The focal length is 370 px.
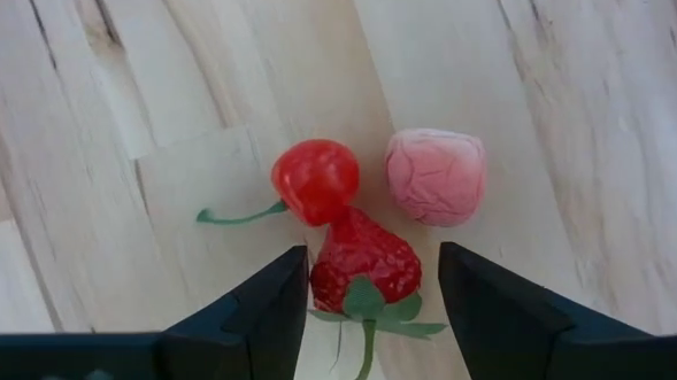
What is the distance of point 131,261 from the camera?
124 millimetres

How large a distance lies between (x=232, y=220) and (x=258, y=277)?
0.046 metres

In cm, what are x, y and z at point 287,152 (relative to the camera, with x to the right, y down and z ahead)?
(-1.5, -1.1, 10.8)

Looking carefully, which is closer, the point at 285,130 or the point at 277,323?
the point at 277,323

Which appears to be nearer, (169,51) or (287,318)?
(287,318)

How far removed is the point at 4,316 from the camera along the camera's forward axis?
125mm

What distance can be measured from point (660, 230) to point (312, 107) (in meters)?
0.121

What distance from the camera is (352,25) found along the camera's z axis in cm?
12.1

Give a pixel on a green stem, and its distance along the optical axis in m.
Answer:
[237, 220], 0.123 m

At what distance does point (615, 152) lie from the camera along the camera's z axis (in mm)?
121

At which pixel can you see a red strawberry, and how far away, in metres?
[367, 266], 0.097 metres

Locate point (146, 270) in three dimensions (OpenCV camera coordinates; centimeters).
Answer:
(-6.5, 2.7, 12.4)

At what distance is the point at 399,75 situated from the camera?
12.1cm

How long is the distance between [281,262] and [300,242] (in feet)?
0.102

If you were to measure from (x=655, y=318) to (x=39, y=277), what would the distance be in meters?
0.208

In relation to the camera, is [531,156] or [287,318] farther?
[531,156]

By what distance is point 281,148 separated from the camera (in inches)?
4.83

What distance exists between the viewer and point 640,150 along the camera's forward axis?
12.1cm

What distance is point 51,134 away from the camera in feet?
0.406
